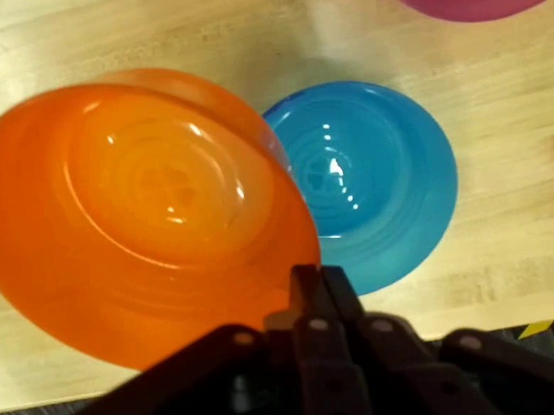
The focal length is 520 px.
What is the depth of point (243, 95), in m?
0.30
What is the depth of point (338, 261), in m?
0.31
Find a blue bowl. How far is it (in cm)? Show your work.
Position in the image: (385, 195)
Edge pixels: (337, 82), (414, 269)
Apparent size = √((414 − 337)² + (269 − 82)²) = 202 px
Physical size ≈ 11.3 cm
Depth = focal length × physical size ÷ apparent size = 520 × 11.3 ÷ 202 = 29.1 cm
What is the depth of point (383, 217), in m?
0.32
